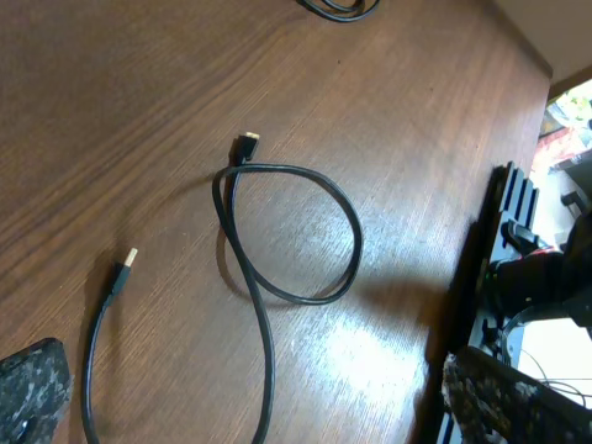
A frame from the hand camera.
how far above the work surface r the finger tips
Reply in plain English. The fingertips are 197 mm off the work surface.
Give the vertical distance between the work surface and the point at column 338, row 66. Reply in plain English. Relative to the work surface, the height of the point at column 338, row 66 is 0 mm.
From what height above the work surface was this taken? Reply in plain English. The camera is 288 mm above the work surface.
